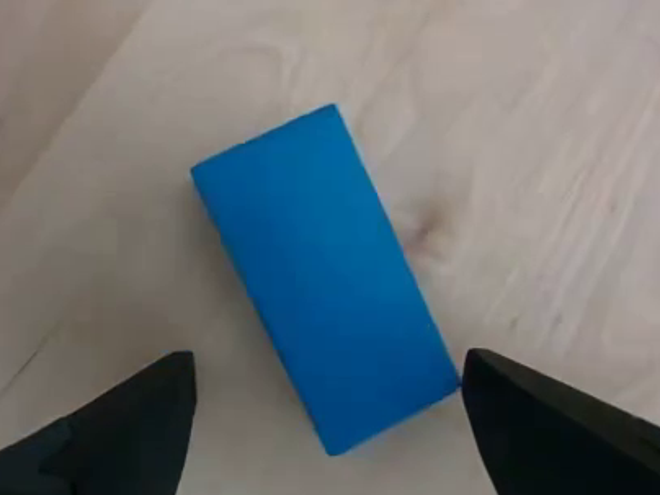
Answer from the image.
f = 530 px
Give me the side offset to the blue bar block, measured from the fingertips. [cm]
left 0.2 cm
